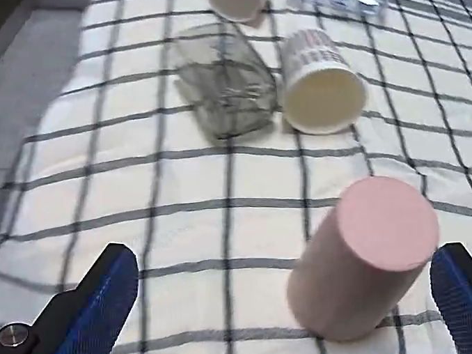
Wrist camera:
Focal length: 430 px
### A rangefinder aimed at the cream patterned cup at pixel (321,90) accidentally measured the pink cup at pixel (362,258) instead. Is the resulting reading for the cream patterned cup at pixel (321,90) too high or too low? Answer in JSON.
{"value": "too low"}

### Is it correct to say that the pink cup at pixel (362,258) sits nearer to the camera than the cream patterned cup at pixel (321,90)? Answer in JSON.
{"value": "yes"}

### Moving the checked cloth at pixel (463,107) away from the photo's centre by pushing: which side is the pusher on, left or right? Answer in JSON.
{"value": "left"}

